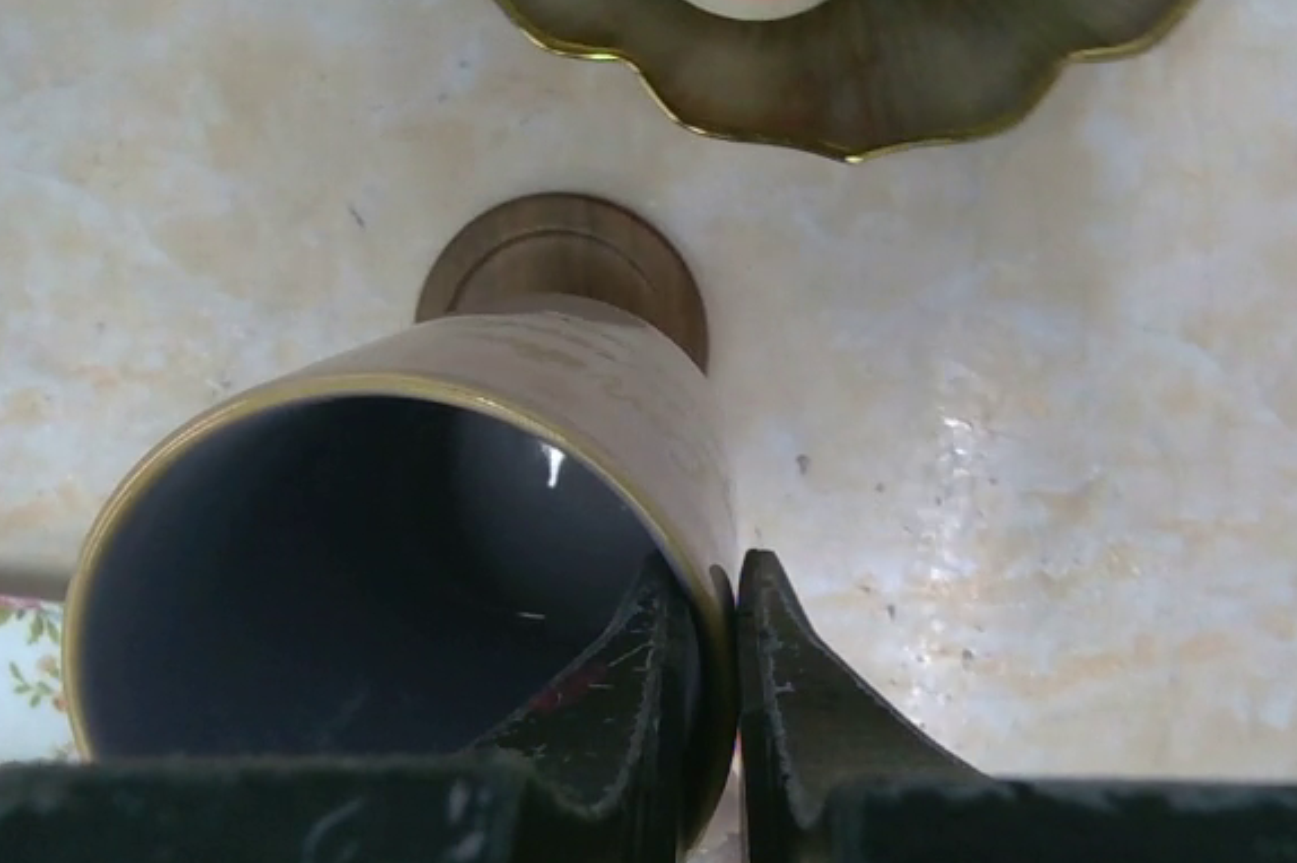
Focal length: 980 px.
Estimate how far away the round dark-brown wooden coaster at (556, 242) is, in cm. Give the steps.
True size ~ 7.8 cm
Opposite edges: (445, 248), (699, 292)
Apparent size = sqrt((699 - 445)**2 + (292 - 248)**2) = 258 px
Distance from the camera = focal length * true size / apparent size = 980 * 7.8 / 258 = 29.6 cm
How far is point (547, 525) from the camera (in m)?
0.208
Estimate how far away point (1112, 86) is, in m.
0.293
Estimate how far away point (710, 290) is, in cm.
30.1
